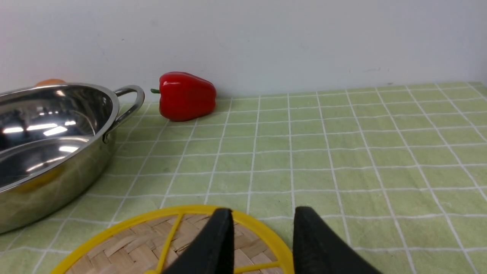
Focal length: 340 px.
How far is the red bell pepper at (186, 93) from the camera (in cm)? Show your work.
Physical size ≈ 8.5 cm
Edges: (159, 102), (213, 85)
Apparent size = √((213 − 159)² + (102 − 85)²) = 57 px
Depth = focal length × physical size / apparent size = 340 × 8.5 / 57 = 50.7 cm
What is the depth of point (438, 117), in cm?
43.0
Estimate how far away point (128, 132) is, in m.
0.486
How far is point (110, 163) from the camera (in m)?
0.421
